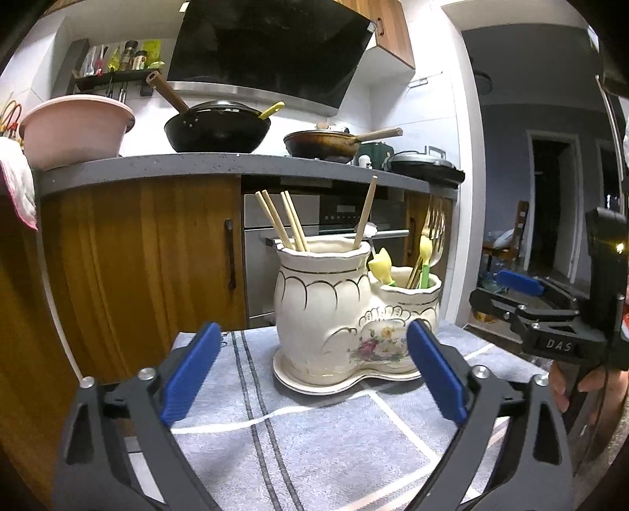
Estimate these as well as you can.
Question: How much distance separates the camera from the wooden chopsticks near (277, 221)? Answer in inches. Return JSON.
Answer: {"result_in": 8.0}

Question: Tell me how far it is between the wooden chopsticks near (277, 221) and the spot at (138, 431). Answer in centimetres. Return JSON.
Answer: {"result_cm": 18.1}

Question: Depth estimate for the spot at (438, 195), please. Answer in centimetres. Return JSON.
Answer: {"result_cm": 90.3}

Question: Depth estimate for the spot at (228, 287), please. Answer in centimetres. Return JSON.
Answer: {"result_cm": 50.8}

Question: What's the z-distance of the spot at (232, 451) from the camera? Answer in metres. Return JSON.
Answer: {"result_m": 0.144}

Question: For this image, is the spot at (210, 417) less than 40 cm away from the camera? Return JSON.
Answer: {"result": true}

